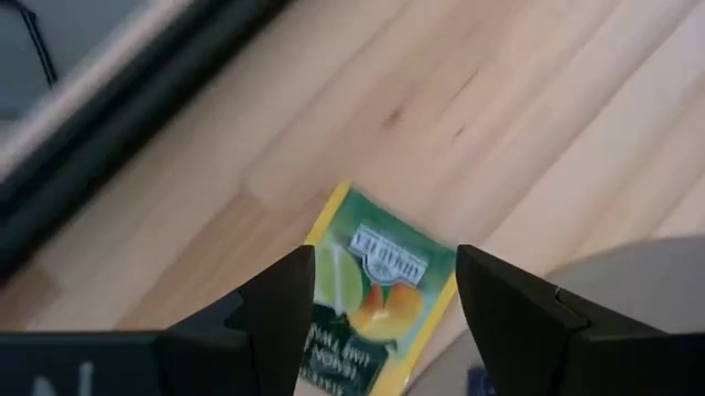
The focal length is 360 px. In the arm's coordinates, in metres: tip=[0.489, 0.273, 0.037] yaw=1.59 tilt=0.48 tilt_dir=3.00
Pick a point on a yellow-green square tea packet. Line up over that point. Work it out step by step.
Yellow-green square tea packet: at (371, 296)
Going straight down, the gripper lands at: (373, 258)
Offset right in the picture ≈ 0.000 m
Offset up in the picture ≈ -0.015 m
Picture right, in the arm's axes = (cos(yaw), sin(yaw)) = (cos(1.59), sin(1.59)) = (-0.019, 1.000)
Picture up, in the arm's axes = (-sin(yaw), cos(yaw)) = (-1.000, -0.019)
Move = offset right × picture right + offset up × picture up = 0.000 × (-0.019, 1.000) + (-0.015) × (-1.000, -0.019) = (0.015, 0.000) m
Target = tip + move = (0.489, 0.273) + (0.015, 0.000) = (0.504, 0.273) m
Length of the move = √(0.015² + 0.000²) = 0.015 m
Lined up before the move (within 0.02 m)? 0.015 < 0.02, so yes
